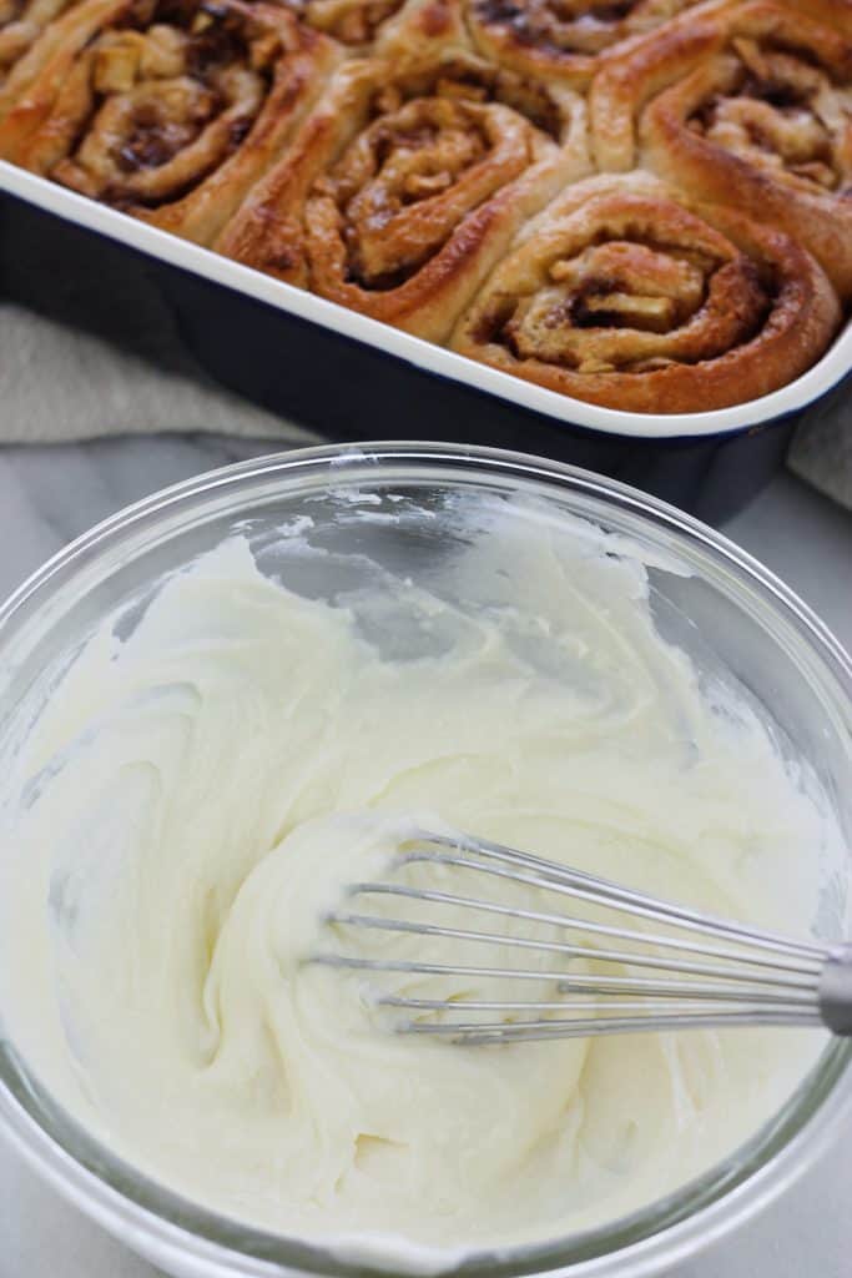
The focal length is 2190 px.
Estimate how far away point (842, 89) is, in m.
0.588
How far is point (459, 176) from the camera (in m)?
0.570
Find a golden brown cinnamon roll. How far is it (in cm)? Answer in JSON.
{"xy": [651, 301], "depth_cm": 54.4}
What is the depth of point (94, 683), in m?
0.480
